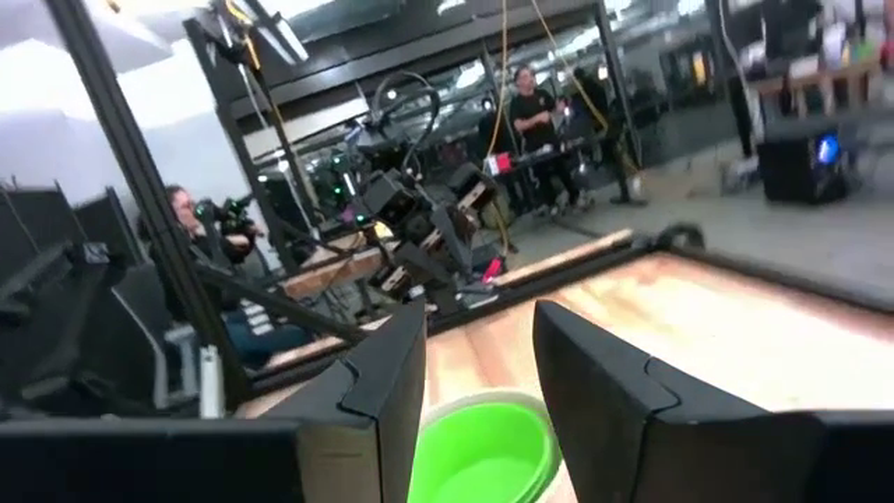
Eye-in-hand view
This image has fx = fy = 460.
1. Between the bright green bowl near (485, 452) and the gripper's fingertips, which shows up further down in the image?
the bright green bowl near (485, 452)
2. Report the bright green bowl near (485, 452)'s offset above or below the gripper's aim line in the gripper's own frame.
down 21.8 cm
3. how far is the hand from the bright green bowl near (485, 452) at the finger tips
28.6 cm
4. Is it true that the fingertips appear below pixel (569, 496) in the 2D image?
no
